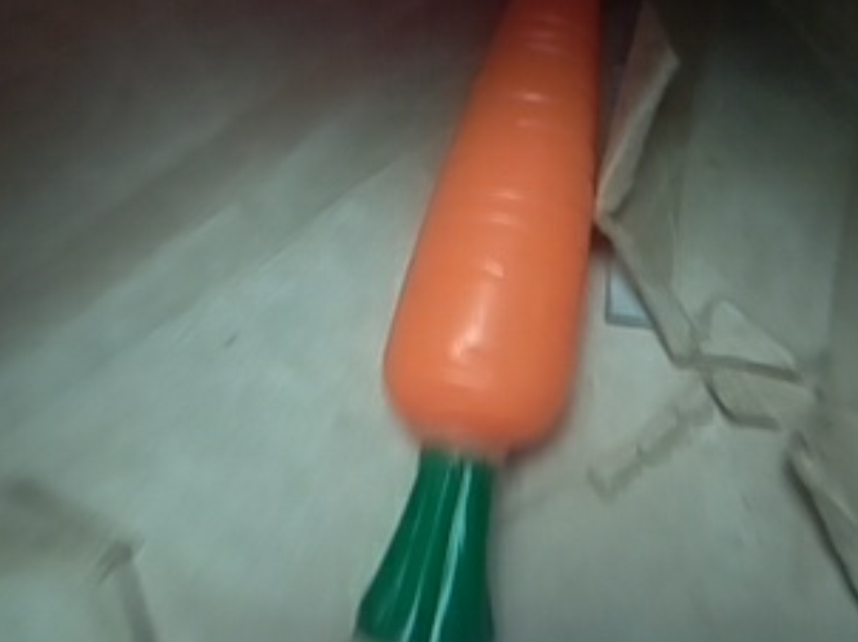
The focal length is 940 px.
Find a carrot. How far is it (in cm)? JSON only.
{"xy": [478, 365], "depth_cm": 13.7}
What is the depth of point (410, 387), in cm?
14.0
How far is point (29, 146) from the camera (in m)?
0.153
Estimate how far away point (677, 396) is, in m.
0.155
